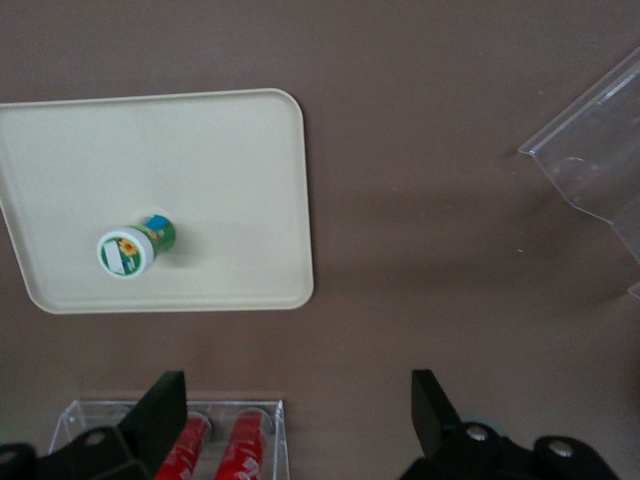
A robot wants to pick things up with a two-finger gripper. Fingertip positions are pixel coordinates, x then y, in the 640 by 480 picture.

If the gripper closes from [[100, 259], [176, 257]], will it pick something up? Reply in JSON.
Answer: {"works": true}

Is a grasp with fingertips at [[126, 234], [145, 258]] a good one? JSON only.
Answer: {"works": false, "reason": "too_narrow"}

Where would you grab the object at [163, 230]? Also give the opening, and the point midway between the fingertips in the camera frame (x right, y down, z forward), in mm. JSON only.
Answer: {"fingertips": [[114, 218], [156, 273]], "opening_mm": 74, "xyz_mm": [-208, 7, 424]}

